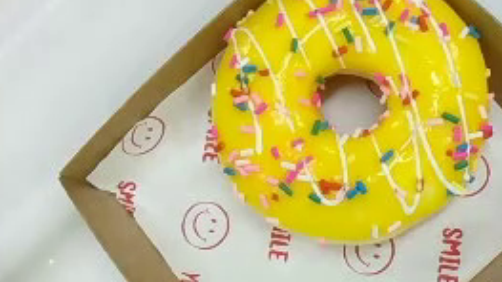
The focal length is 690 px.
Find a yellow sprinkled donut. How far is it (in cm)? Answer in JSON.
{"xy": [354, 187], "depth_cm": 21.3}
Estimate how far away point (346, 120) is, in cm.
24.9
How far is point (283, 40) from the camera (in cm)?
21.8
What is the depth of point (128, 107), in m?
0.236
